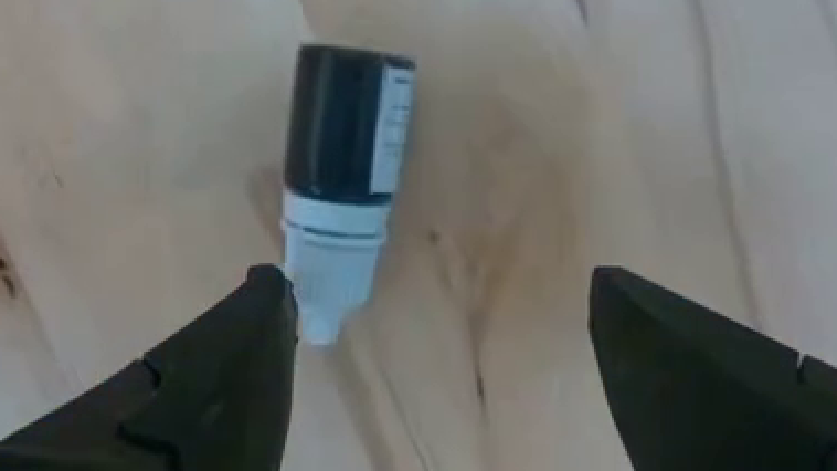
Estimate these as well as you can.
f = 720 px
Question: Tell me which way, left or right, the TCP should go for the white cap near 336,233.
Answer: left

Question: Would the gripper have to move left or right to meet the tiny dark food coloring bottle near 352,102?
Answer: left

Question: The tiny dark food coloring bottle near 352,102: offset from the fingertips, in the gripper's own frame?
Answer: 1.4 centimetres left; 2.7 centimetres up; 1.2 centimetres forward

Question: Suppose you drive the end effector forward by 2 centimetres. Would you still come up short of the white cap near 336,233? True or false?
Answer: false

